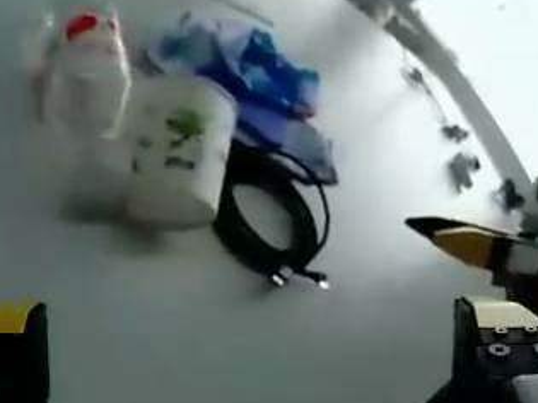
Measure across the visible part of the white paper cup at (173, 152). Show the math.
Physical size ≈ 5.5 cm
Edge pixels: (132, 147), (226, 159)
Size in the image = √((226 - 132)² + (159 - 147)²) = 95 px
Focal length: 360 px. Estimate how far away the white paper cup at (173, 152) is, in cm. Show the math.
Distance = focal length × physical size / size in the image = 360 × 5.5 / 95 = 20.8 cm
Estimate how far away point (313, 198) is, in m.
0.351
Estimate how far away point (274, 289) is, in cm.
25.3
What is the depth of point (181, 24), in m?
0.338
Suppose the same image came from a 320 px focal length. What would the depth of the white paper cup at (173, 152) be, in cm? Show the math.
Distance = focal length × physical size / size in the image = 320 × 5.5 / 95 = 18.5 cm
